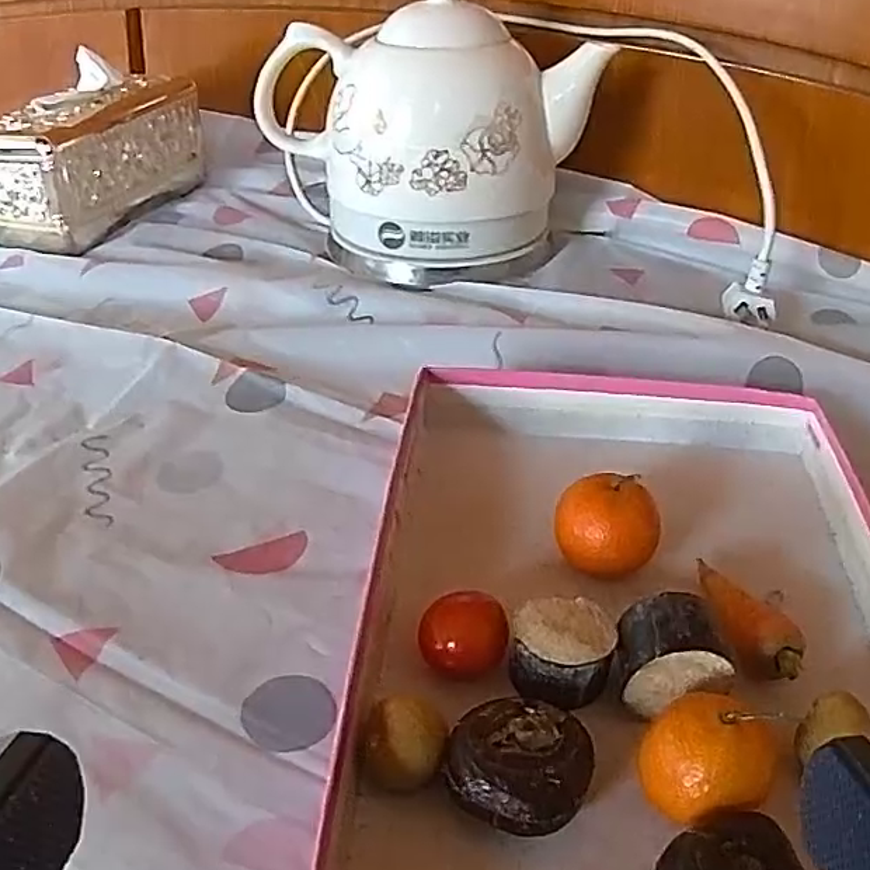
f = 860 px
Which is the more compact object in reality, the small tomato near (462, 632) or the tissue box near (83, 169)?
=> The small tomato.
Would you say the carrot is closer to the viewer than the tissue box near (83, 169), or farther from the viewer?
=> Closer.
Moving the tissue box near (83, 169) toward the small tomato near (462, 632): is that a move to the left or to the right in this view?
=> Right.
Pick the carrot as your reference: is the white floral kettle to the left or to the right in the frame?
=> Left.
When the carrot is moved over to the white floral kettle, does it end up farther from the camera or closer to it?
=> Farther.
